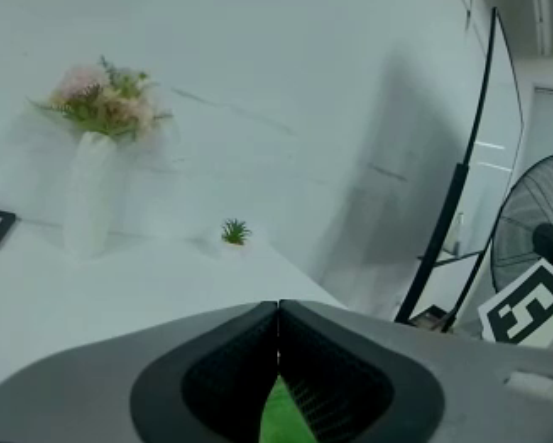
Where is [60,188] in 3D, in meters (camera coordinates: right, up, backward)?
(-0.395, 0.043, -0.384)

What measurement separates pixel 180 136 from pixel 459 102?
153.3 cm

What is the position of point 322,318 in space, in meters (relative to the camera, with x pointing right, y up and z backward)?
(0.017, -0.036, -0.093)

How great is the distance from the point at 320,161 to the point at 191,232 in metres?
0.405

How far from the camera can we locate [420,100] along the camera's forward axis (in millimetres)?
920

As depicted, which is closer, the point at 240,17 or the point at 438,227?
the point at 240,17

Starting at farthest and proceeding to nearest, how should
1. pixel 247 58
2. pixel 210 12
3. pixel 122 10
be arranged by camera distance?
pixel 247 58
pixel 210 12
pixel 122 10

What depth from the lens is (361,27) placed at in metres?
0.602

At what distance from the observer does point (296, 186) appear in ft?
2.313

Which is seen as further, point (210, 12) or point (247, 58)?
point (247, 58)

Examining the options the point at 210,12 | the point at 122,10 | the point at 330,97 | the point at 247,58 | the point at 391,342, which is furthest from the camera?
the point at 330,97

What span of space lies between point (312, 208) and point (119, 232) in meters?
0.523

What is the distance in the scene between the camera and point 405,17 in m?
0.688

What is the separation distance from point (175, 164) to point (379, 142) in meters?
0.707

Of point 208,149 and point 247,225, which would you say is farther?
point 247,225

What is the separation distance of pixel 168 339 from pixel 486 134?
104.2 centimetres

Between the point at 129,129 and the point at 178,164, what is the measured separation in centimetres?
16.0

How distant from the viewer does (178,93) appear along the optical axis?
0.434m

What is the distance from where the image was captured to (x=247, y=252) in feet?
2.090

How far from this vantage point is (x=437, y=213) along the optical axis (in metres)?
1.486

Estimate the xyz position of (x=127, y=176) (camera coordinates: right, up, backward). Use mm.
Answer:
(-290, 78, -450)

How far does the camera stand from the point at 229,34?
43.0 cm

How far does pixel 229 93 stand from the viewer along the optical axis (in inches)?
19.30
